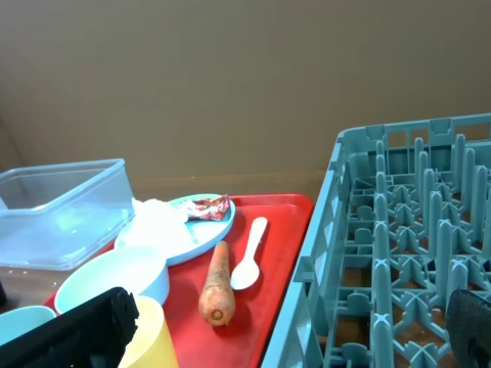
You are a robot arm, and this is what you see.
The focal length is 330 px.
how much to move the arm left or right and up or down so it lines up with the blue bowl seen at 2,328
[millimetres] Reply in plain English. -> The offset is 303 mm left and 212 mm down.
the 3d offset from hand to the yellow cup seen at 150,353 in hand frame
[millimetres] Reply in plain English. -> 96 mm left, 131 mm down and 86 mm forward from the fingertips.
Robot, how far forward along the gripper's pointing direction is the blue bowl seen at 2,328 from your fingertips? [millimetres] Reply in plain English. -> 178 mm or so.
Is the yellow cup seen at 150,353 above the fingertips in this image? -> No.
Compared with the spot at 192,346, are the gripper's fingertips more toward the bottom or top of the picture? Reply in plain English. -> The gripper's fingertips are closer to the top edge than the spot at 192,346.
